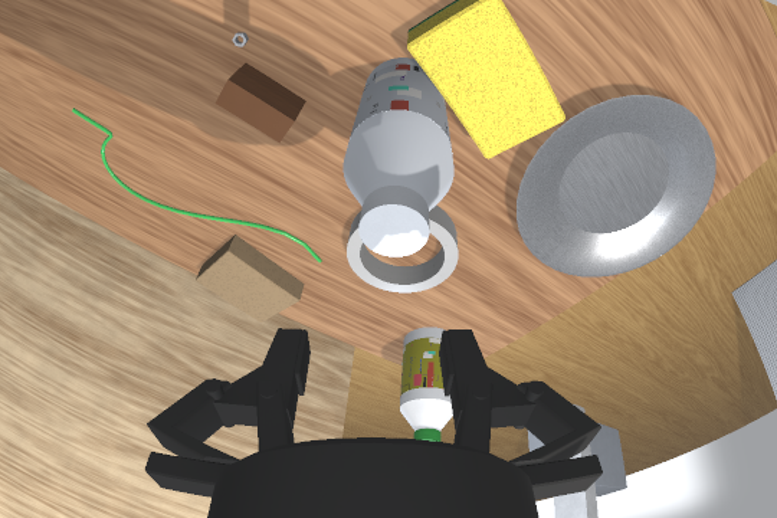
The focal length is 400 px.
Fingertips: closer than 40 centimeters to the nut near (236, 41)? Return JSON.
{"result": true}
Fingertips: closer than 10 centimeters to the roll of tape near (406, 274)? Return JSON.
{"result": false}
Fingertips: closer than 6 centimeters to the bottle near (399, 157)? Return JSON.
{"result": false}
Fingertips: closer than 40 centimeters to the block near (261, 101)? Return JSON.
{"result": true}
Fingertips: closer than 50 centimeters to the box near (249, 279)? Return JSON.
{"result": true}
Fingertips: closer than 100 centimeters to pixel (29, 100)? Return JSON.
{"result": true}
